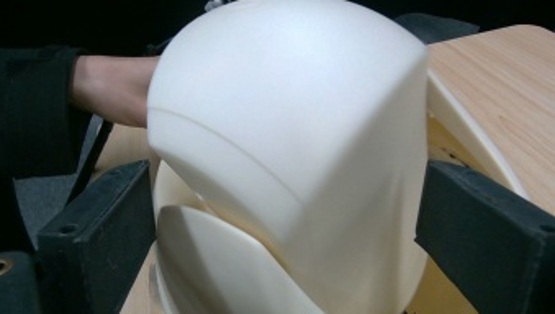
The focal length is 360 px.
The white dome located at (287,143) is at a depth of 9 centimeters.
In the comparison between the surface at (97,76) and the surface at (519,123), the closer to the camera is the surface at (97,76).
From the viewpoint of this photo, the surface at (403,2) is 164 centimeters away.
